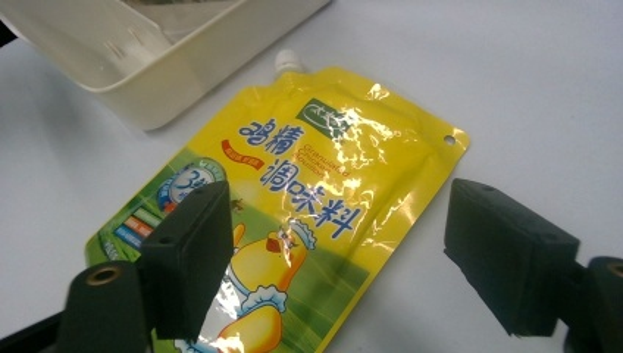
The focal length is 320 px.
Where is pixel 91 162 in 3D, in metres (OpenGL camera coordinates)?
(-0.166, 0.011, -0.240)

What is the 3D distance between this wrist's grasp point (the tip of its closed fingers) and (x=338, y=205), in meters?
0.051

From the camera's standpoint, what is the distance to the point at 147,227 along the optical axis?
0.174 meters

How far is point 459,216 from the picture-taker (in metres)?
0.093

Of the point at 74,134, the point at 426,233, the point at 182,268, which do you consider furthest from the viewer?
the point at 74,134

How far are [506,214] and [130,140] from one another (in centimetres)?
25.3

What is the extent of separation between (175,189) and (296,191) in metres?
0.074

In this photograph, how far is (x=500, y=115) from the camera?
19.1cm

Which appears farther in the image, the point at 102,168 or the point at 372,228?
the point at 102,168

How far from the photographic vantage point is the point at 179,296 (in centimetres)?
6.6

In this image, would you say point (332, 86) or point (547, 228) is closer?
point (547, 228)

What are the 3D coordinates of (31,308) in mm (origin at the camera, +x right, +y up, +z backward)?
(-164, -77, -186)

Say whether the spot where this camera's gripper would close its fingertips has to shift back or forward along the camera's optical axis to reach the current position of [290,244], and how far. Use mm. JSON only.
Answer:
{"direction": "forward", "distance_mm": 42}

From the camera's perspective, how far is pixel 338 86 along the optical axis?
20.9 cm

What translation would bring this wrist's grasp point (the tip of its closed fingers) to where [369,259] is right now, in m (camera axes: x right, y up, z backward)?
(0.019, -0.033, -0.038)

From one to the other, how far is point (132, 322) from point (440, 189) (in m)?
0.159

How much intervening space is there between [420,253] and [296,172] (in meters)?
0.076

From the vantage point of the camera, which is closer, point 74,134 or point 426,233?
point 426,233

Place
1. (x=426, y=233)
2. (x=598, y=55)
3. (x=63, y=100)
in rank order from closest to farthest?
(x=426, y=233) < (x=598, y=55) < (x=63, y=100)

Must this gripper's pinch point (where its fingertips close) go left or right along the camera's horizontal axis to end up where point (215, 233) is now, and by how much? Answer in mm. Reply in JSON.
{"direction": "left", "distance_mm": 34}

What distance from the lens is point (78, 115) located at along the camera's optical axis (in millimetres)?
273

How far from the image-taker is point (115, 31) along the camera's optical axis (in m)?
0.289

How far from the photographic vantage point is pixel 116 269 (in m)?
0.064

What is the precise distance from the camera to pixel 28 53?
13.64 inches

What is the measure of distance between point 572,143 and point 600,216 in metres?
0.043

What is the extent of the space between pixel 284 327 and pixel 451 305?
0.076 m

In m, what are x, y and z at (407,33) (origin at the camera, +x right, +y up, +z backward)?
(0.075, 0.110, -0.245)
